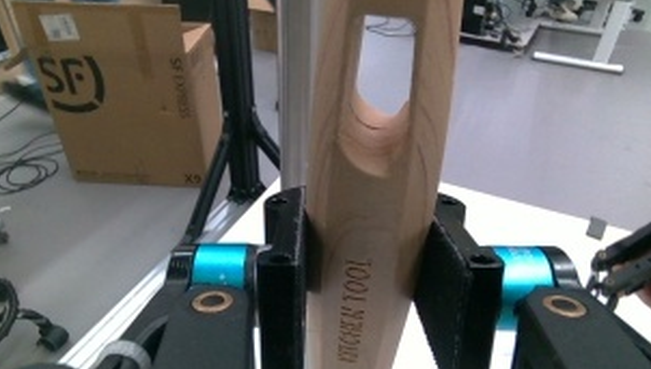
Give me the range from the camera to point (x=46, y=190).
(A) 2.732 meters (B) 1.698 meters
B
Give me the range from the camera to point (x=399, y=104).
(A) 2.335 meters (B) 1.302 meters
A
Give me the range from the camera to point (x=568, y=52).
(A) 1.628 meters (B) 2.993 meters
B
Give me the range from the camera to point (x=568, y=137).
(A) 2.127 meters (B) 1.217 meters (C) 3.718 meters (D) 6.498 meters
A
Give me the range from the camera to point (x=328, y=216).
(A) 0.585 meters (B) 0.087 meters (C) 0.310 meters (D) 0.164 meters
B
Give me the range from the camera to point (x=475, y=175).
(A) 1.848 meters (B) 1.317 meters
A
